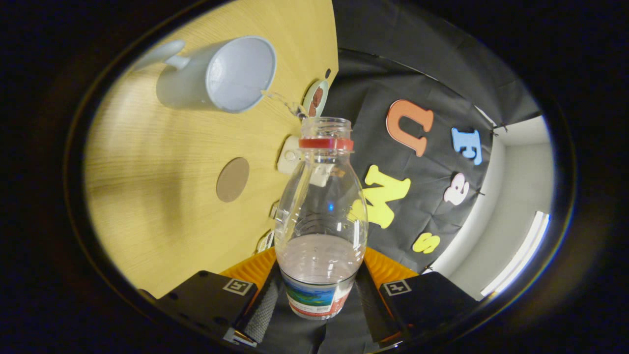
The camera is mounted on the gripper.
What is the depth value of the round brown coaster @ (233, 179) (mm)? Leave out the unit. 281
Check: the bottle @ (320, 221) nearer than 200 mm to camera? yep
Estimate, in the real 3D scene, the distance from the bottle @ (320, 221) to the round brown coaster @ (233, 179). (Unit: mm) Leave out the unit. 259
How distant is point (249, 115) from point (280, 227) (mm)? Leave out the unit. 253
